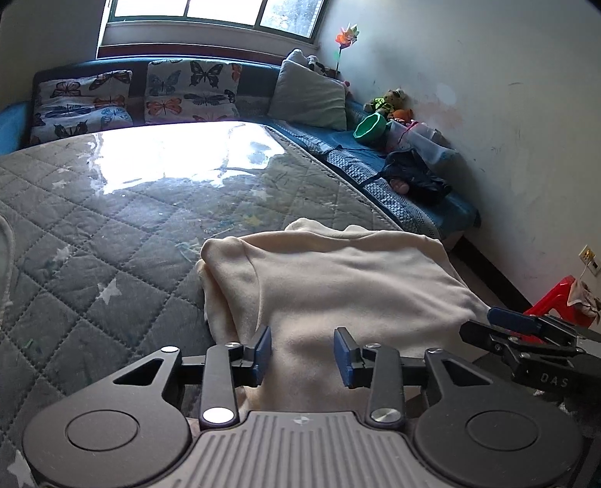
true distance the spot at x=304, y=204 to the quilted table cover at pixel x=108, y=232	8.9 inches
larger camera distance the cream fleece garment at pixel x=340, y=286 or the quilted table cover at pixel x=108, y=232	The quilted table cover
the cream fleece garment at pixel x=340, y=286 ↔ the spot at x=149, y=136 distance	16.5 inches
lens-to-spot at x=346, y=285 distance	7.9 inches
